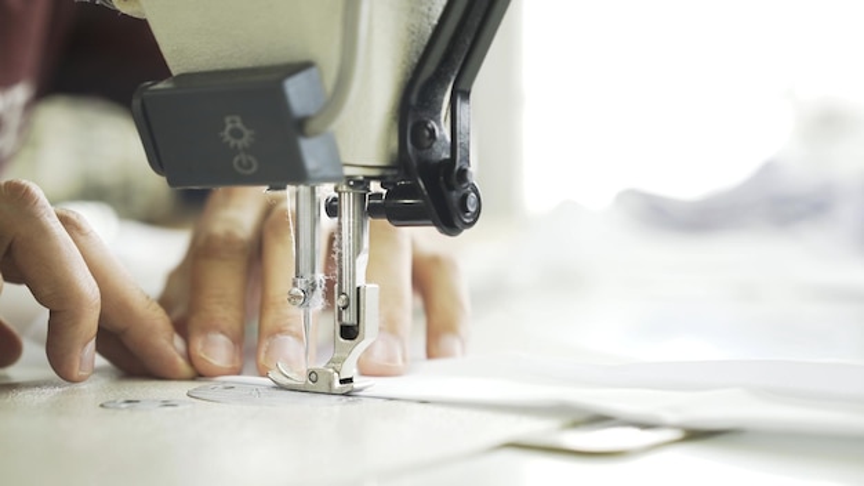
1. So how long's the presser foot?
Roughly 3.0 centimeters.
